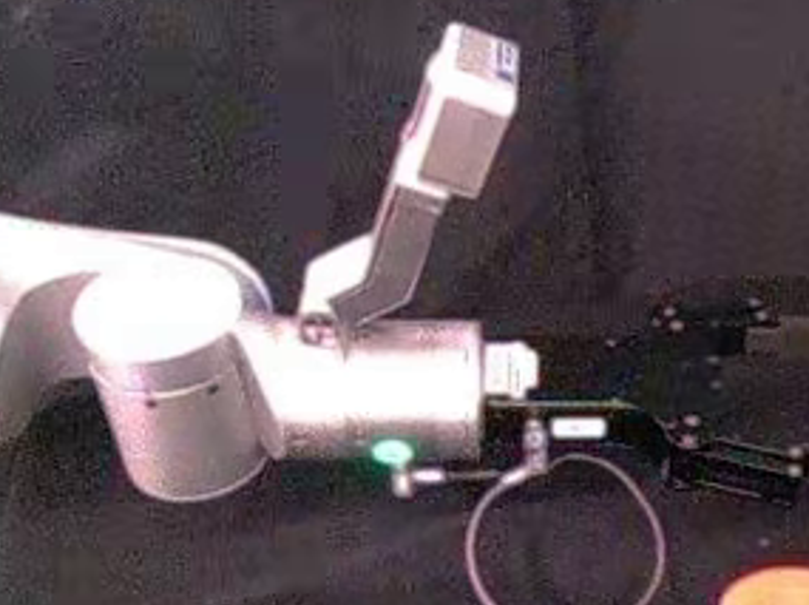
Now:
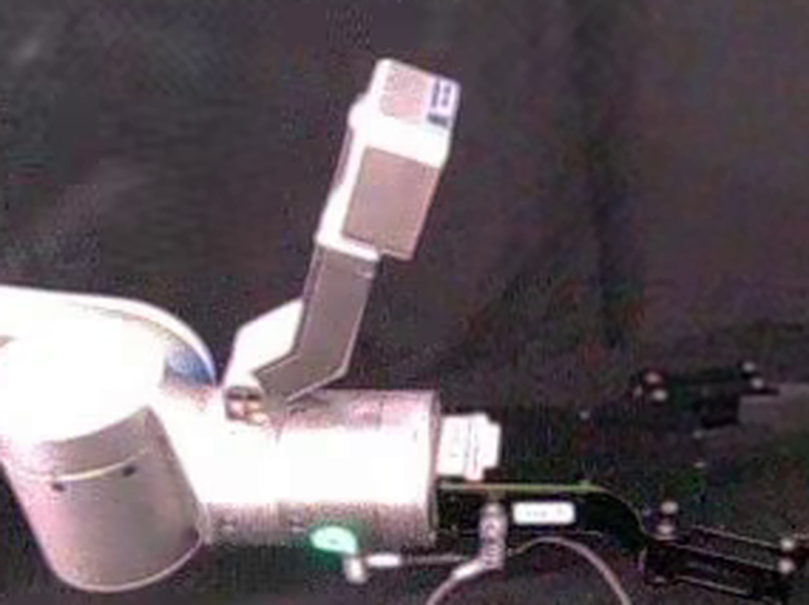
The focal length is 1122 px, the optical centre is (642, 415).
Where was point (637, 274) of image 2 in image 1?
[628, 230]
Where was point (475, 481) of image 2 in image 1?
[519, 399]
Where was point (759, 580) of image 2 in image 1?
[769, 484]
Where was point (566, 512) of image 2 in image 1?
[598, 427]
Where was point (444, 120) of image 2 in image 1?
[509, 76]
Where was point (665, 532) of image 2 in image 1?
[689, 442]
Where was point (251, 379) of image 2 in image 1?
[325, 306]
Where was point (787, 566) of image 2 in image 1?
[795, 471]
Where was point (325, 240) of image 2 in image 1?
[401, 180]
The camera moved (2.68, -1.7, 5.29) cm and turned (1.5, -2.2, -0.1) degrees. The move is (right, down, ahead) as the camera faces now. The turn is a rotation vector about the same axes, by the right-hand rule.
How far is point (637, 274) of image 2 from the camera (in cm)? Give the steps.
In image 1: (628, 230)
Lens distortion: small
Without the rotation = (628, 230) rotated by (-1.5, 2.2, 0.1) degrees = (671, 260)
Parallax in x = 671 - 637 = 34 px
Pixels from centre = 671 - 642 = 29 px
Depth = (focal length * move right - pixels from centre * move ahead) / parallax = (1122 * 2.68 - 29 * 5.29) / 34 = (3006.96 - 153.41) / 34 = 2853.55 / 34 = 83.9 cm
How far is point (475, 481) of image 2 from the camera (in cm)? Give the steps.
In image 1: (519, 399)
Lens distortion: small
Without the rotation = (519, 399) rotated by (-1.5, 2.2, 0.1) degrees = (562, 428)
Parallax in x = 562 - 475 = 87 px
Pixels from centre = 562 - 642 = -80 px
Depth = (focal length * move right - pixels from centre * move ahead) / parallax = (1122 * 2.68 - (-80) * 5.29) / 87 = (3006.96 - (-423.2)) / 87 = 3430.16 / 87 = 39.4 cm
